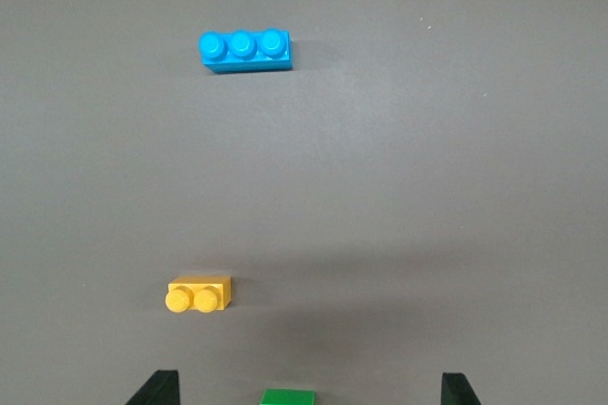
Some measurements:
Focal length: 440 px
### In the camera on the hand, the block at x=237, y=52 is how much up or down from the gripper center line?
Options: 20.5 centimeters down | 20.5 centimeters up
20.5 centimeters up

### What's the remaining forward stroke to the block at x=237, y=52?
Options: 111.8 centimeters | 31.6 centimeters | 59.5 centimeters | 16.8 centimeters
31.6 centimeters

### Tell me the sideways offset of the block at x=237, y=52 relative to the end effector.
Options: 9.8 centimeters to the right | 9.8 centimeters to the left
9.8 centimeters to the left

